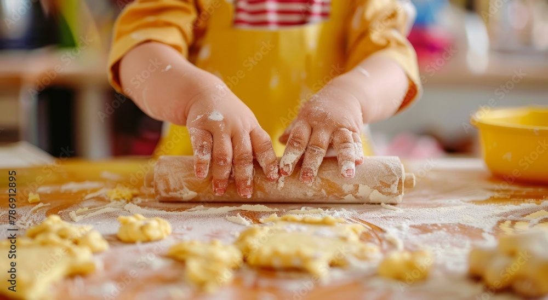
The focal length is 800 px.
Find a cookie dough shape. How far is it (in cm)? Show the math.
Pixel: (304, 244)
Edge pixels: (234, 243), (378, 247)
Size in the image = sqrt((378 - 234)^2 + (247 - 243)^2) = 144 px
True size: about 9.7 cm
Distance = focal length * true size / size in the image = 800 * 9.7 / 144 = 53.9 cm
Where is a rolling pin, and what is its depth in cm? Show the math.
Pixel: (290, 186)
Edge pixels: (154, 184), (413, 184)
Size in the image = 413 - 154 = 259 px
True size: about 21.1 cm
Distance = focal length * true size / size in the image = 800 * 21.1 / 259 = 65.2 cm
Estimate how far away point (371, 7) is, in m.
0.772
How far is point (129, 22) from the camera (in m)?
0.753
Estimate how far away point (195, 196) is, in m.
0.653
